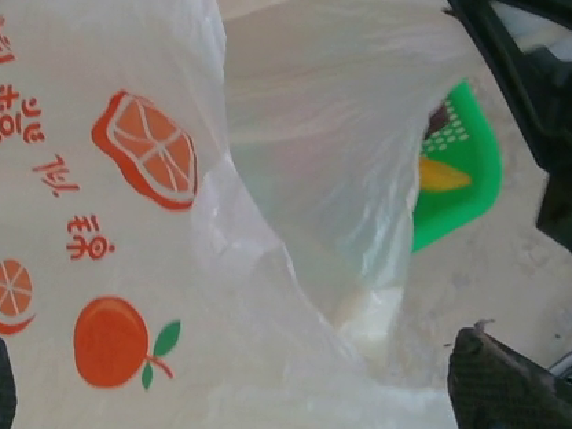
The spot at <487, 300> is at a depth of 0.61 m.
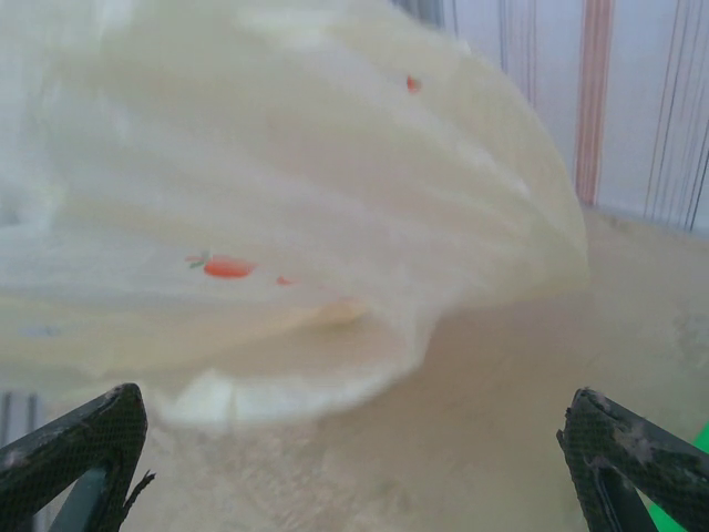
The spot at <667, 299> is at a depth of 0.43 m.
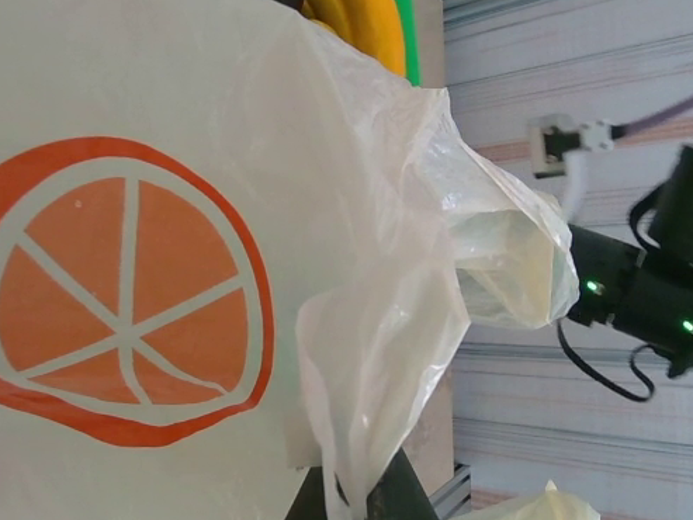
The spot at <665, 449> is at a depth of 0.70 m.
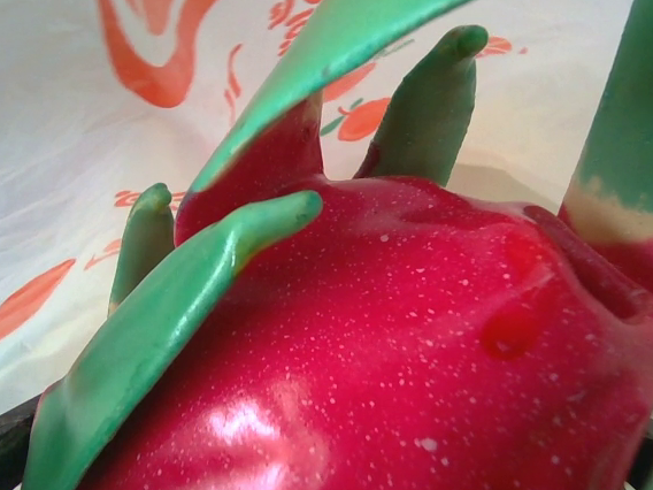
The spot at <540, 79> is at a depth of 0.32 m.
